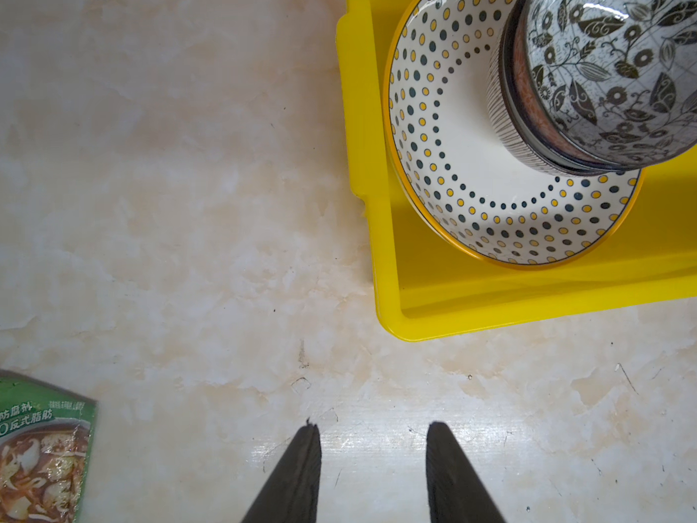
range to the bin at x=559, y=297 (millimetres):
187
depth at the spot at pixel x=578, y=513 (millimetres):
293
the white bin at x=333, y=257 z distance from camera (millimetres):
Not found
